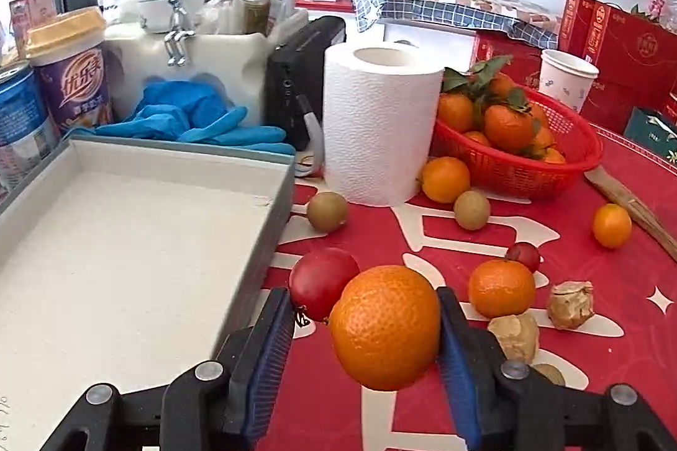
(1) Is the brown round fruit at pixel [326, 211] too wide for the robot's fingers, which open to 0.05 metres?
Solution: no
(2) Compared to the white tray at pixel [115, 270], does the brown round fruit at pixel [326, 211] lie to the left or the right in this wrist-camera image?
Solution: right
